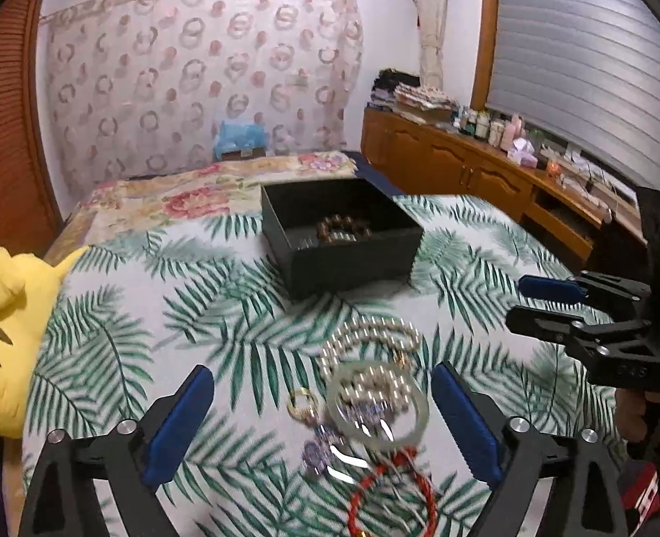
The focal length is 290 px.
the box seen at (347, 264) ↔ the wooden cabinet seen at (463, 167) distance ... 144.5 cm
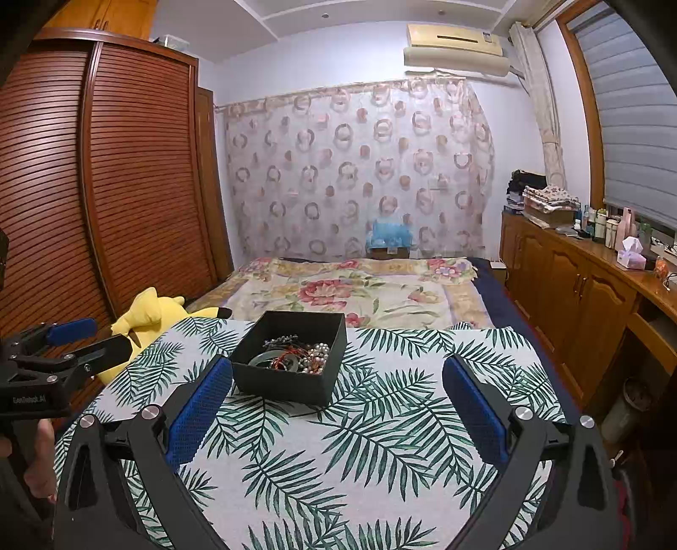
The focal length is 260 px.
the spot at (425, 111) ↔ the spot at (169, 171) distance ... 185.5 cm
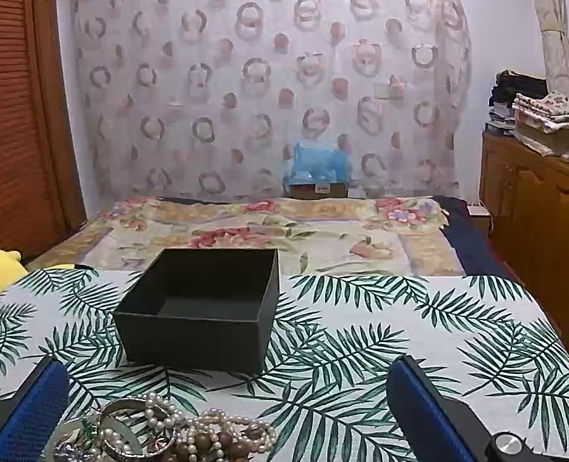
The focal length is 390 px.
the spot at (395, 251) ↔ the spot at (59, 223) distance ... 124.3 cm
